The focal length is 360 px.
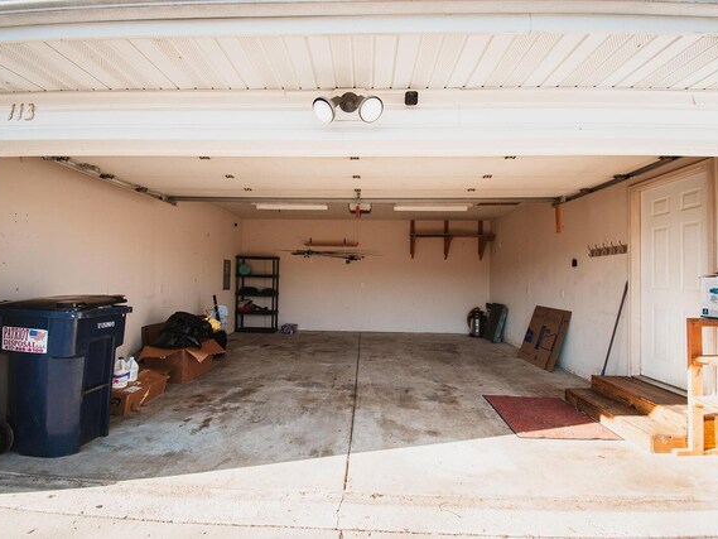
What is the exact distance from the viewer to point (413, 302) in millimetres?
9060

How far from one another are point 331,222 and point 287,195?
3.44 m

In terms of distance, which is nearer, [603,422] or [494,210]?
[603,422]

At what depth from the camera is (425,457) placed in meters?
2.73

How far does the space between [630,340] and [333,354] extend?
14.0ft

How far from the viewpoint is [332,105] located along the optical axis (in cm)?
216

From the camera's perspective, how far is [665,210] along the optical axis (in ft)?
12.3

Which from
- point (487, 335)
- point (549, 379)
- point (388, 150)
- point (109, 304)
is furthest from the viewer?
point (487, 335)

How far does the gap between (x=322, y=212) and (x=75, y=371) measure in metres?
5.90

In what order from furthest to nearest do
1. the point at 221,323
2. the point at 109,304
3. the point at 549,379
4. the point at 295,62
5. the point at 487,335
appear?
the point at 487,335
the point at 221,323
the point at 549,379
the point at 109,304
the point at 295,62

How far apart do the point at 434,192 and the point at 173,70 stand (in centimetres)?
403

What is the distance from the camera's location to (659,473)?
99.5 inches

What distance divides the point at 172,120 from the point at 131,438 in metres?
2.51

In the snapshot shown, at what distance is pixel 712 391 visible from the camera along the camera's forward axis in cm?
299

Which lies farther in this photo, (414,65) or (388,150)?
(388,150)

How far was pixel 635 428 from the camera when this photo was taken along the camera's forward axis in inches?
117

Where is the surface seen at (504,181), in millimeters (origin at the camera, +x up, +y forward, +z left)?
(1126, 4651, -1847)

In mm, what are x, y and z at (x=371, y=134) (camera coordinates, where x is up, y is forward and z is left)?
(839, 2250, -77)

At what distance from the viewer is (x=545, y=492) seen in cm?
229

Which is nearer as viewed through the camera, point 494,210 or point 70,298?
point 70,298

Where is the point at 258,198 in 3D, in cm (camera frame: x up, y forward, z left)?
(116, 590, 166)

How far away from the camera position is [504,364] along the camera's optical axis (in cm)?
587

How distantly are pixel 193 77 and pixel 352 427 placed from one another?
292 cm
